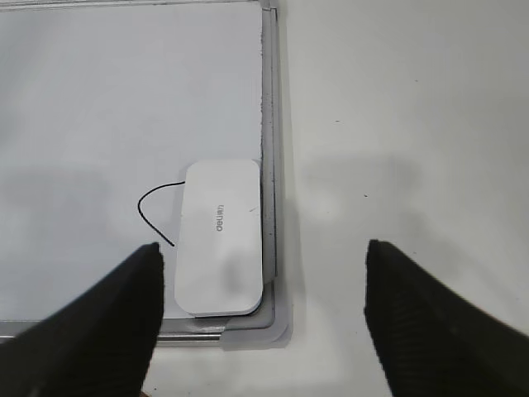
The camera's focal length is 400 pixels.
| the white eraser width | 6.1 centimeters |
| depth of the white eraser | 29.8 centimeters |
